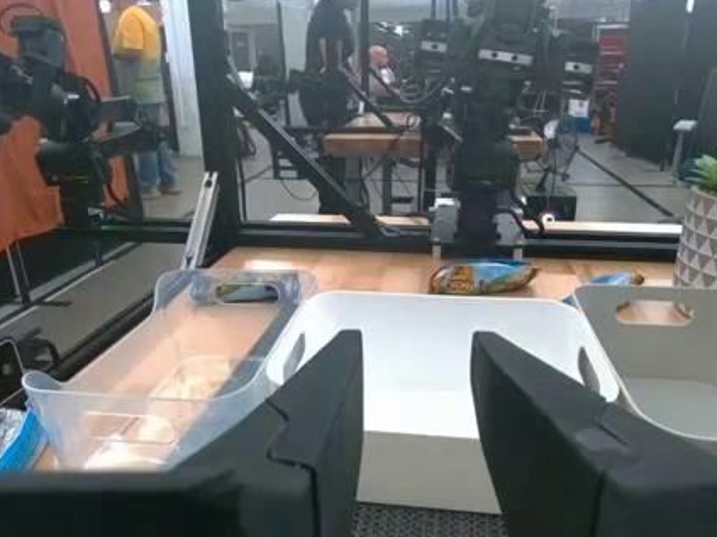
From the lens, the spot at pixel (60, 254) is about 116.2 in away.
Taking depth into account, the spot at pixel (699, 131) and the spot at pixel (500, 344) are 159.1 in apart.
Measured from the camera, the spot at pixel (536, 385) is 3.2 in away.
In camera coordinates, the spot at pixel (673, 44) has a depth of 164.3 in.
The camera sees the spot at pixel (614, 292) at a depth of 16.2 in.
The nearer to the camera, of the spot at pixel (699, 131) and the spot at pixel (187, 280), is the spot at pixel (187, 280).
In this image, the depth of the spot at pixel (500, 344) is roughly 3.8 in.
